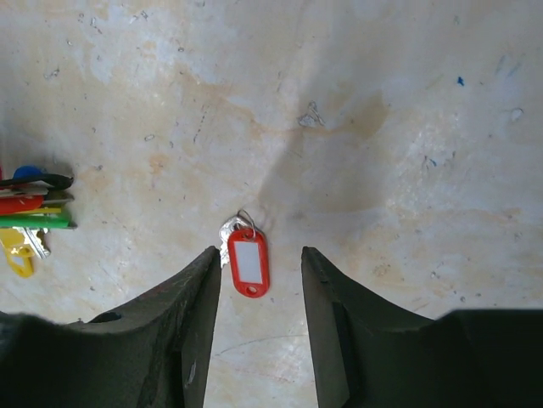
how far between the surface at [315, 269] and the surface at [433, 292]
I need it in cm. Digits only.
10.0
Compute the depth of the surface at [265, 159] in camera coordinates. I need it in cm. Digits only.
16.7
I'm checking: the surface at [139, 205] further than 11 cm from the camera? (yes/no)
Yes
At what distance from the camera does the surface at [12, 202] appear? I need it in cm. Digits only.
18.2
